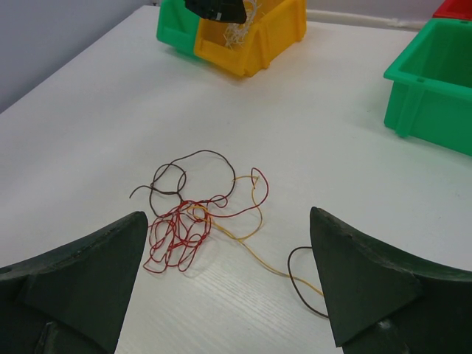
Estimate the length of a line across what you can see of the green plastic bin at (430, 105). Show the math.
Actual span ≈ 13.7 cm
Edges: (428, 22), (428, 140)
Apparent span = 140 - 22 = 118 px
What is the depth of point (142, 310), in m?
0.288
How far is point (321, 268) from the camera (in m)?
0.130
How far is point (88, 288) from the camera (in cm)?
9.1
